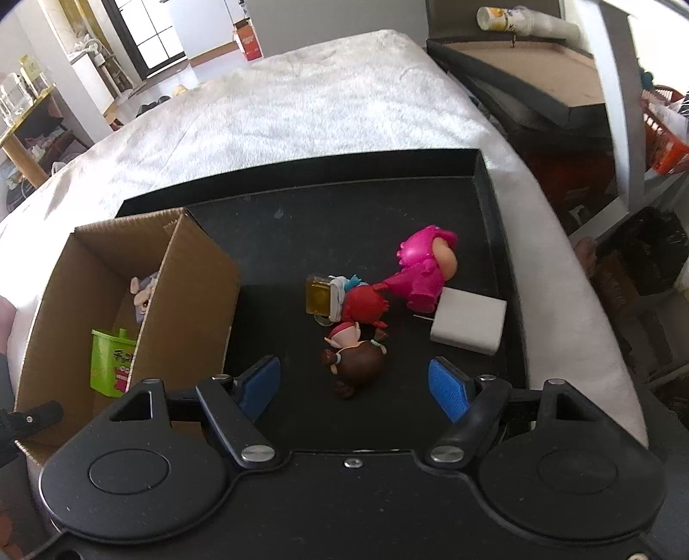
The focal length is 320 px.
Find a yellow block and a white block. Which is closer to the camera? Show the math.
Yellow block: pixel (318, 295), depth ≈ 21.2 cm
White block: pixel (467, 321), depth ≈ 19.1 cm
Compare the depths: 19.1 < 21.2
Closer to the camera: white block
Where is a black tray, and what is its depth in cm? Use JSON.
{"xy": [344, 206], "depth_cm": 26.9}
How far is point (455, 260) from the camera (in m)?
0.20
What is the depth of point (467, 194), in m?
0.26
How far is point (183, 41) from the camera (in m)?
1.72
